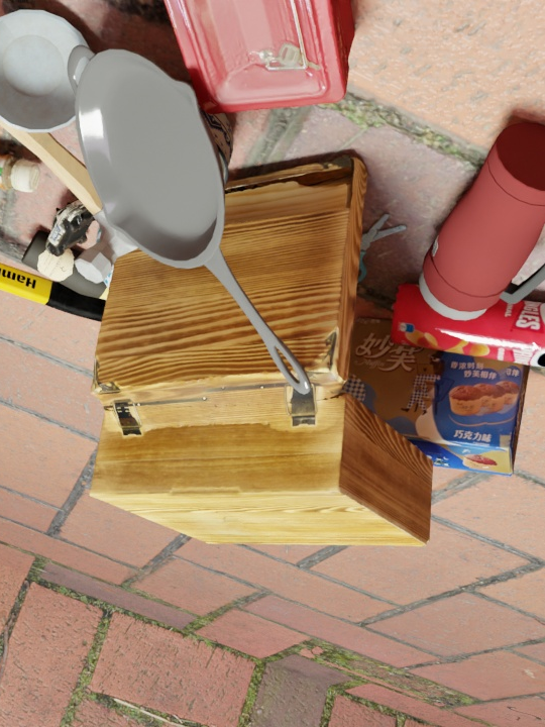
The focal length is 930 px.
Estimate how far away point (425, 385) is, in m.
1.022
